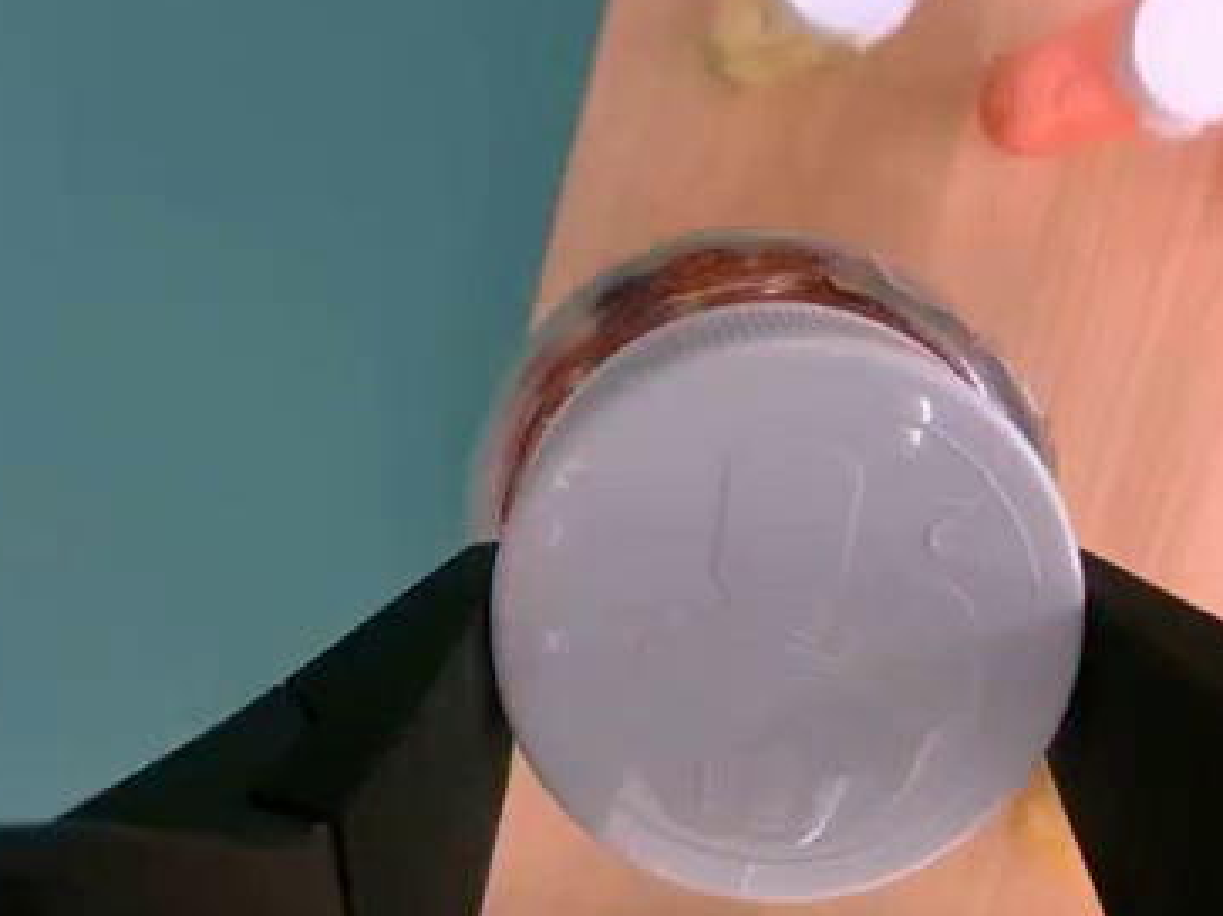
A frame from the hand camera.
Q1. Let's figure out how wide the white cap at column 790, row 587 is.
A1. About 49 mm.

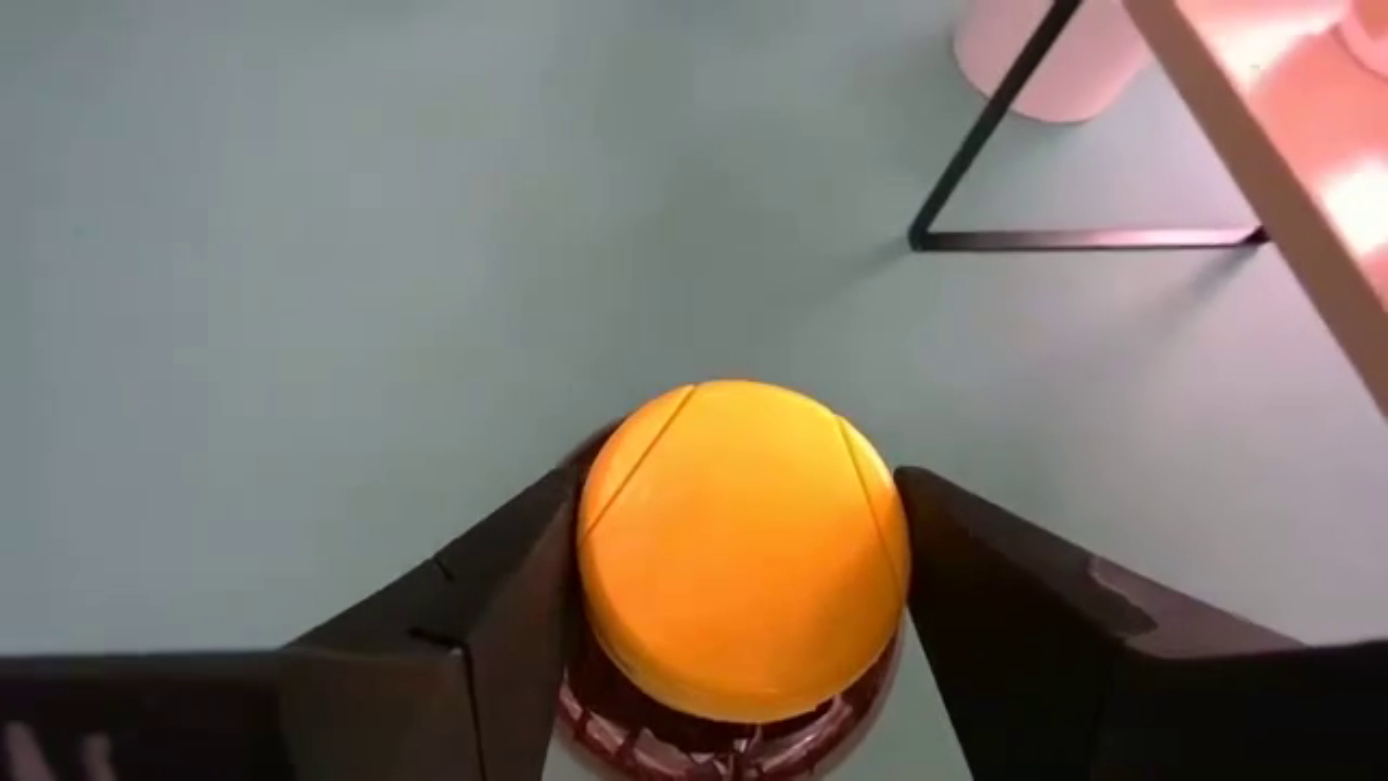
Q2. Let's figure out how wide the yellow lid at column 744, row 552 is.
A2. About 44 mm.

